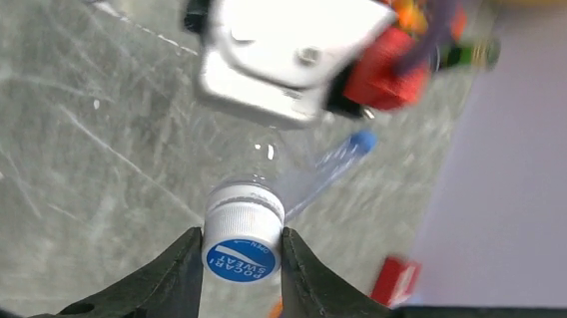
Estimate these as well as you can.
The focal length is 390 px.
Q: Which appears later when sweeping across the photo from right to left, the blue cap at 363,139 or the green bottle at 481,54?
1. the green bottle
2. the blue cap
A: 2. the blue cap
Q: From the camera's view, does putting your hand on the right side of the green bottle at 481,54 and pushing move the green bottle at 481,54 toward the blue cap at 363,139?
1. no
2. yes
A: 2. yes
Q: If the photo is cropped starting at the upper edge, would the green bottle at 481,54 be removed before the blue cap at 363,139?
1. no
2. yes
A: 2. yes
